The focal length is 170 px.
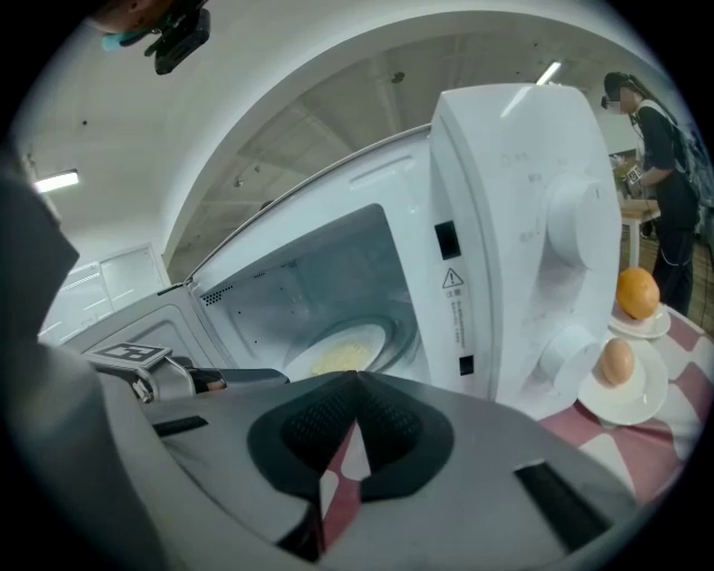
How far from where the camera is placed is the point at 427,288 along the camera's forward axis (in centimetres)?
10.7

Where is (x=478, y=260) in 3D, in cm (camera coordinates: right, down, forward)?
(7.3, -1.6, 8.7)

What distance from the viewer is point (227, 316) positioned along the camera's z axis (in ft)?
0.77

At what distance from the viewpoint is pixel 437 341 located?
11.7 centimetres

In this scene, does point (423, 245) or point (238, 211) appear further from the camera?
point (238, 211)

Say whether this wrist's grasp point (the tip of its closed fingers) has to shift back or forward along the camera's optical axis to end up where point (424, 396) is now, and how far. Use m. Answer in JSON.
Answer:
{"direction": "back", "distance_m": 0.041}

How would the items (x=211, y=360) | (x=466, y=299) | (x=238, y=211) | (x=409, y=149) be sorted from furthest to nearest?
(x=238, y=211) > (x=211, y=360) > (x=466, y=299) > (x=409, y=149)

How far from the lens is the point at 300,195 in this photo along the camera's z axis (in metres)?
0.11

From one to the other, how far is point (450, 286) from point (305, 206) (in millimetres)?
112

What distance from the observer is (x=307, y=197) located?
10.6 cm

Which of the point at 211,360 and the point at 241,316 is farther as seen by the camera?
the point at 241,316

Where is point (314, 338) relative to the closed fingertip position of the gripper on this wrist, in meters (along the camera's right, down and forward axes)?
(-0.081, 0.057, 0.239)

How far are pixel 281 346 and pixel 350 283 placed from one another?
0.21 m

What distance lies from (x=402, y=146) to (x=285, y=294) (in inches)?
15.20

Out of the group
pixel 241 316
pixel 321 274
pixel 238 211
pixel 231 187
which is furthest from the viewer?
pixel 238 211

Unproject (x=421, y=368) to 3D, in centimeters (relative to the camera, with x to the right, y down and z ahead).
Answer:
(7.8, 9.7, 18.0)

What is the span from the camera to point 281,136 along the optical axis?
2005 millimetres

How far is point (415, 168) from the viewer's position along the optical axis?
83 mm

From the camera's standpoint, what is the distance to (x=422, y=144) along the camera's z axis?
0.08 meters

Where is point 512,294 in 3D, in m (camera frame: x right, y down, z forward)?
(0.074, 0.004, 0.062)

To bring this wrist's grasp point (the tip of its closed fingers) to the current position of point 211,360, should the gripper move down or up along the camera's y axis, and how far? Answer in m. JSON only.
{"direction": "down", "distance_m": 0.059}

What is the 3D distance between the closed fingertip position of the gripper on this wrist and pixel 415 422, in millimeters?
59

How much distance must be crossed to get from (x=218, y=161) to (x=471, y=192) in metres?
1.90

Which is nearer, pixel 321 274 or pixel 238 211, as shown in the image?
pixel 321 274

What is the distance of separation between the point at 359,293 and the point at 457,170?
346 mm

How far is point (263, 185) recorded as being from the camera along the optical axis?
2976mm

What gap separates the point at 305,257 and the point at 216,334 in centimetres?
26.4
